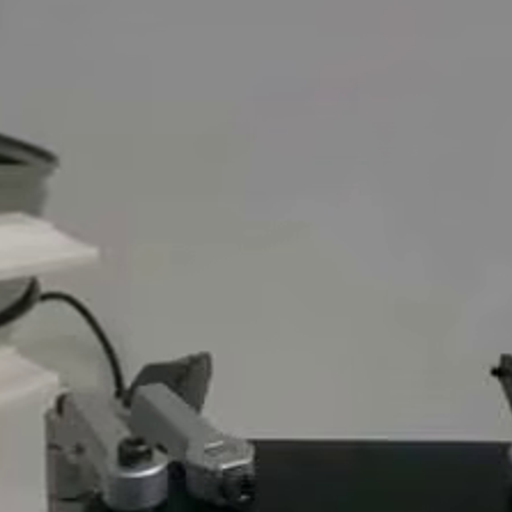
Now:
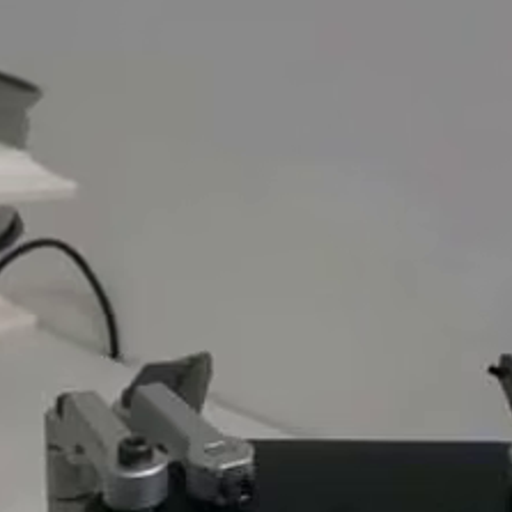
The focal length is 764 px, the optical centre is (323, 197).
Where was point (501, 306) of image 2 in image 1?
[503, 336]
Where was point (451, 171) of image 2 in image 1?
[447, 207]
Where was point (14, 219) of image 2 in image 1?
[33, 282]
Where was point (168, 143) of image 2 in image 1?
[171, 192]
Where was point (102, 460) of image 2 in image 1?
on the gripper
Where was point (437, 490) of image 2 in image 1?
on the gripper
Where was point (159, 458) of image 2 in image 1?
on the gripper
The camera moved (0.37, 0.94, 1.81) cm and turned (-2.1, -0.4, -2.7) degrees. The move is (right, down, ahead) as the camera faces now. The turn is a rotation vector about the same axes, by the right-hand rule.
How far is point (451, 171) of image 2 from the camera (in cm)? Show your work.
In image 1: (447, 207)
Lens distortion: small
Without the rotation = (447, 207) rotated by (2.1, 0.4, 2.7) degrees = (453, 185)
Disparity in y = 185 − 171 = 14 px
Pixels from centre = 185 − 197 = -12 px
Depth = (focal length × move down − pixels from centre × move ahead) ÷ disparity = (764 × 0.94 − (-12) × 1.81) ÷ 14 = (718.16 − (-21.72)) ÷ 14 = 739.88 ÷ 14 = 52.8 cm
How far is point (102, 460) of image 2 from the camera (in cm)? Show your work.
In image 1: it moves with the camera, so can't triangulate
Depth ≈ 14.7 cm
